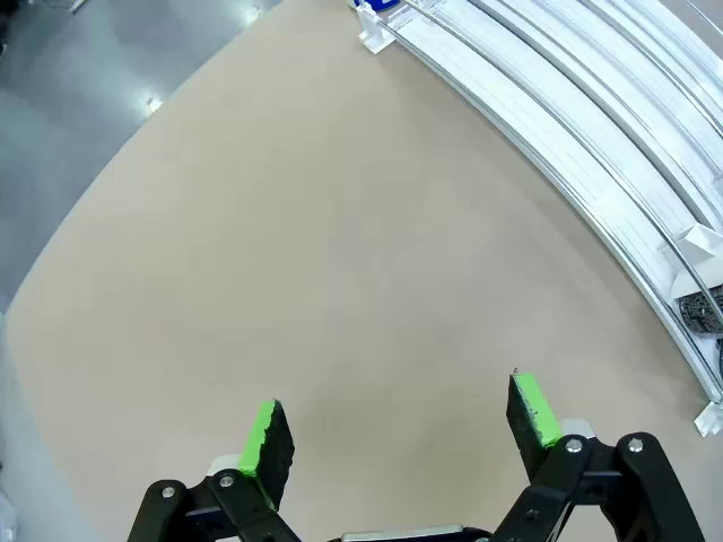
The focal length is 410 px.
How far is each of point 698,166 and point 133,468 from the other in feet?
1.605

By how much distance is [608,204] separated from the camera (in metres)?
0.219

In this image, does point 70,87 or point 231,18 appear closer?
point 231,18

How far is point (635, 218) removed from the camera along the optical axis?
214mm

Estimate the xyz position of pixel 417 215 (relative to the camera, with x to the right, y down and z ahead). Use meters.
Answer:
(0.035, -0.038, 0.252)

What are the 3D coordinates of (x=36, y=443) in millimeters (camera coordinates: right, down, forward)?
(-344, 177, 309)

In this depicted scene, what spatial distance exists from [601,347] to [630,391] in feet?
0.121

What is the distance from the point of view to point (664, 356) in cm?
20.8

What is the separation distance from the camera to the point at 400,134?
10.22 inches

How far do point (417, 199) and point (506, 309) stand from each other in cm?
8.8

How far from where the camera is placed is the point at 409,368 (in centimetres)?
24.2

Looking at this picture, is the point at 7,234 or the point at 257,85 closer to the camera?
the point at 257,85

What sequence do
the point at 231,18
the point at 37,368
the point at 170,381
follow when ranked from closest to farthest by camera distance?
the point at 170,381
the point at 37,368
the point at 231,18

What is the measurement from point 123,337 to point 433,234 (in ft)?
0.825

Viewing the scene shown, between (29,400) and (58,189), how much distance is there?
171.0cm

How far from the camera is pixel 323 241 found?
10.34 inches

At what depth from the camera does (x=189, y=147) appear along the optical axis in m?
0.296

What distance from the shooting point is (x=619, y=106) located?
224 millimetres

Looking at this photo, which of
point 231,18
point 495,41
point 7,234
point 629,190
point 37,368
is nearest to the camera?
point 629,190

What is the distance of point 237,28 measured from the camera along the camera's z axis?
140.2cm

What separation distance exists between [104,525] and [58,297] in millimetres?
224

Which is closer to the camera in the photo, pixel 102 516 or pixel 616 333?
pixel 616 333

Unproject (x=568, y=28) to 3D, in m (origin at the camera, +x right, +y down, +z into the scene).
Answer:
(0.154, -0.184, 0.237)
